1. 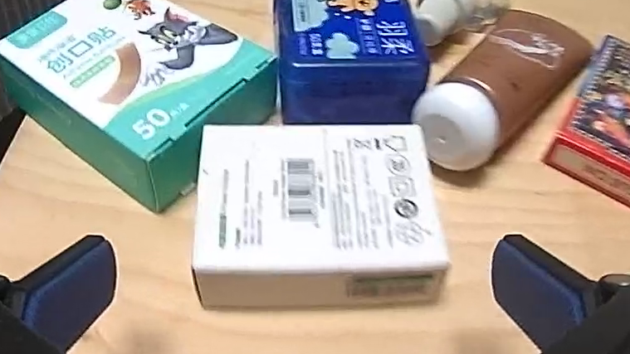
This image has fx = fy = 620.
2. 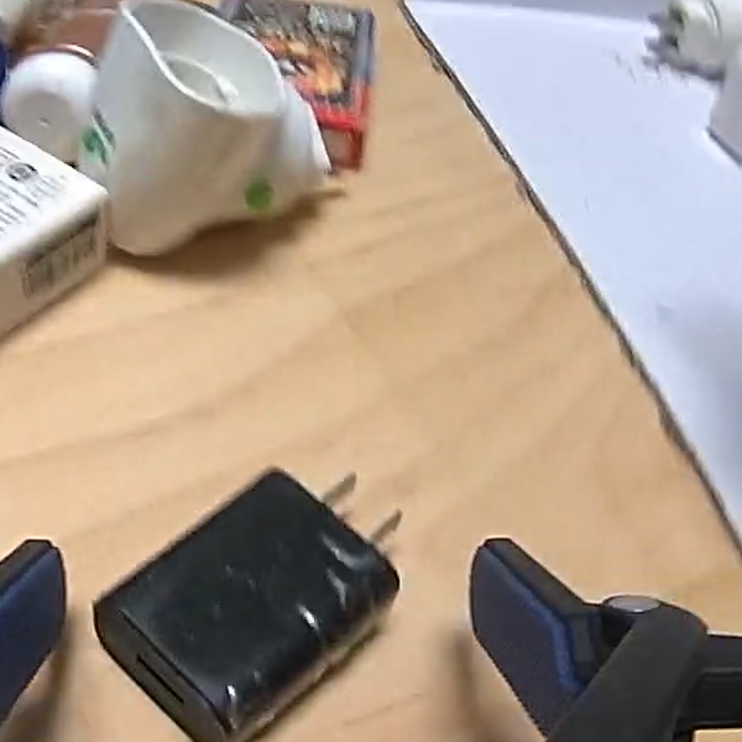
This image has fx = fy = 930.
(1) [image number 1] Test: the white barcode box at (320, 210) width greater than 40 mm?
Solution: Yes.
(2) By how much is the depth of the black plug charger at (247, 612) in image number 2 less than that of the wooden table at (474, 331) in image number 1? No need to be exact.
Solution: 32 mm.
